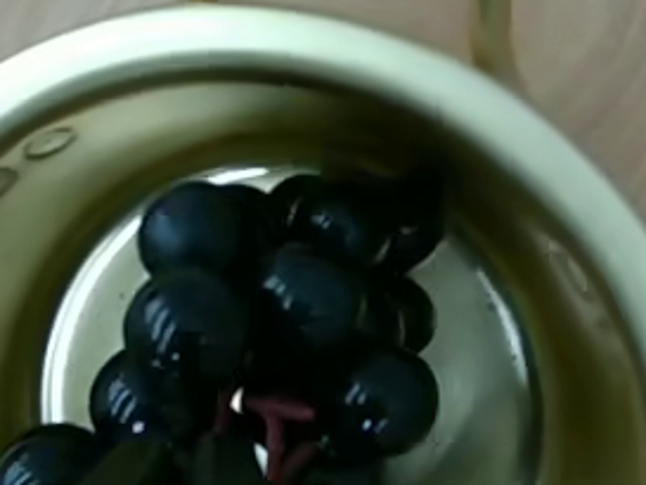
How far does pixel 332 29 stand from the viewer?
145 mm

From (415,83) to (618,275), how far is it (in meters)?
0.042

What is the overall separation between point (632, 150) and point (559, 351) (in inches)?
2.08

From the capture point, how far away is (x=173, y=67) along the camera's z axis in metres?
0.152

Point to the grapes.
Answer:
(273,313)

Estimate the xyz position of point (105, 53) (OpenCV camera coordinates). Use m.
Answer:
(-0.036, -0.032, 0.152)

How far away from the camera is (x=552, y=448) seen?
0.665 feet

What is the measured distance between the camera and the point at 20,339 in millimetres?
210

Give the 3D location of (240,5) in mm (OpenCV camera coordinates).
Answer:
(-14, -39, 149)

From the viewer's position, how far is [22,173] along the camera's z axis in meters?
0.172

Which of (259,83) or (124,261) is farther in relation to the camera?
(124,261)

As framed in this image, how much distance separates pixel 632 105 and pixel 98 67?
0.122 metres

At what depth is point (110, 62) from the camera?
0.152 metres

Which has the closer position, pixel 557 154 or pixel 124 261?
pixel 557 154

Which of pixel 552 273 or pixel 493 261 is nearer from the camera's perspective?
pixel 552 273

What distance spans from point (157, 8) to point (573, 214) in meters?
0.075

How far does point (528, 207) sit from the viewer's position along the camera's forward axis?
0.149 meters

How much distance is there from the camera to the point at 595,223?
5.53 inches
